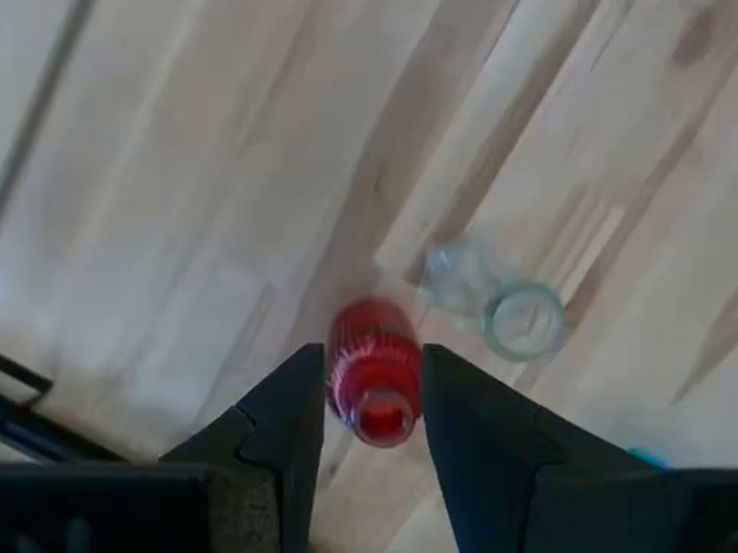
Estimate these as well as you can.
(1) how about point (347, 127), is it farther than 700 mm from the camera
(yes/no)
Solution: no
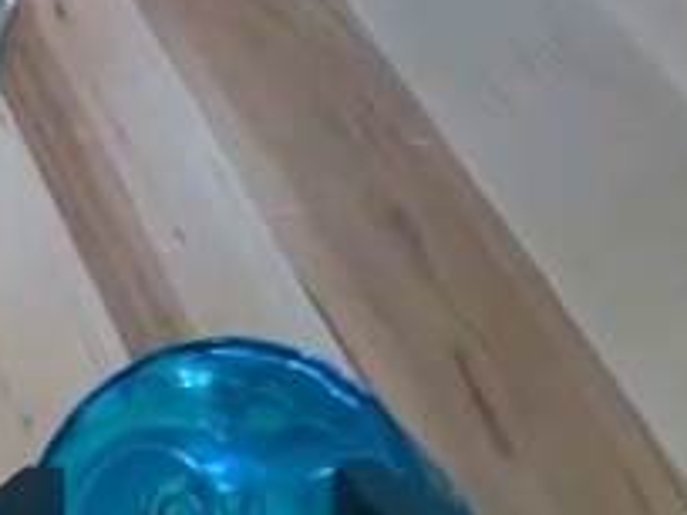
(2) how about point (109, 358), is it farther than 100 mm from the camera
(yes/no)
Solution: yes
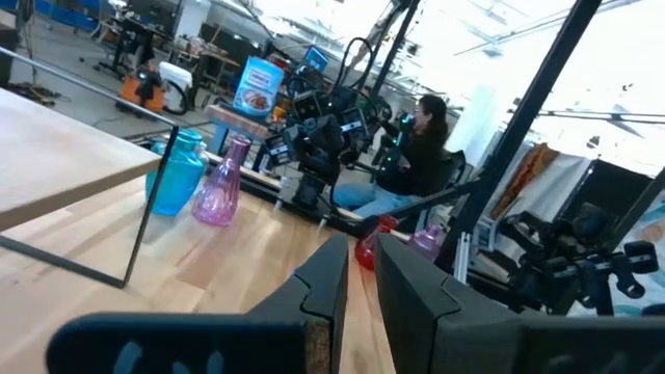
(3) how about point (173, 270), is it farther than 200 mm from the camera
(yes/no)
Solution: yes
